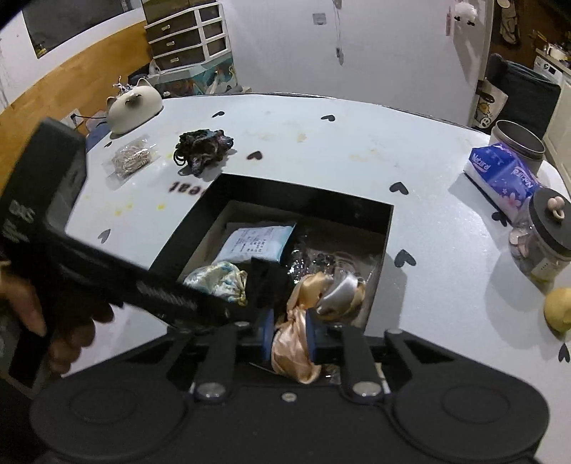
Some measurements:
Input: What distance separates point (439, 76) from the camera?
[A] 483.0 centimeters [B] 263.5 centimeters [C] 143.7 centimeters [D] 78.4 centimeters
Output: D
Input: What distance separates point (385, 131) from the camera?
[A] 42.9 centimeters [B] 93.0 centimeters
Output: A
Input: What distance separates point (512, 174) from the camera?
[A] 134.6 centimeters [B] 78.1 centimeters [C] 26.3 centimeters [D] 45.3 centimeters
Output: C
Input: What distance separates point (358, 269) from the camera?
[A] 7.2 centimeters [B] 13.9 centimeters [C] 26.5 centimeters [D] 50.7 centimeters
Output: C
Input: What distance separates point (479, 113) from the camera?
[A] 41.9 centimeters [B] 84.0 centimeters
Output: B
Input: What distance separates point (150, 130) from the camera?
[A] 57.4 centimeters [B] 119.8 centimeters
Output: A
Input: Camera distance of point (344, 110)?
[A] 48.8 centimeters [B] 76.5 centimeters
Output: A
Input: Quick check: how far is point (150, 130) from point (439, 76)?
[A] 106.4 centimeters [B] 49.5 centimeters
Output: A
